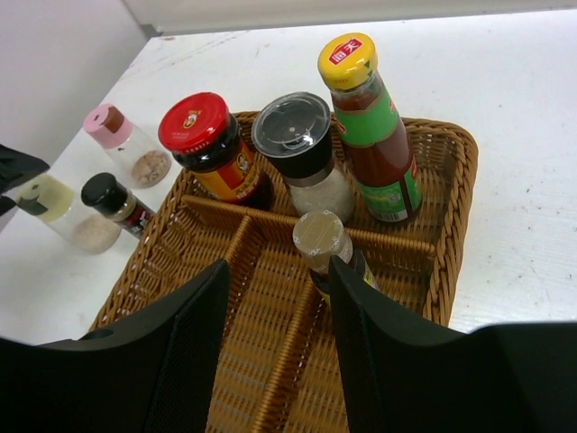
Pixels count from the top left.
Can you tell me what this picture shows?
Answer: A brown woven basket with compartments holds several jars and bottles on a white surface, with a few more containers standing beside it and dark gripper fingers in the foreground.
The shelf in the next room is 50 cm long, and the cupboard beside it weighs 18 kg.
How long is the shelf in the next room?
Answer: The shelf in the next room is 50 cm long.
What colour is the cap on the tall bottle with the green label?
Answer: The cap is yellow with a red mark on top.
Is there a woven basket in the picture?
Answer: Yes, there is.
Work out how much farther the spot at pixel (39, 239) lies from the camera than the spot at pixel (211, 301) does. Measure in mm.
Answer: 401
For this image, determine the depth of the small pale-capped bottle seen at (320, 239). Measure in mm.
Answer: 188
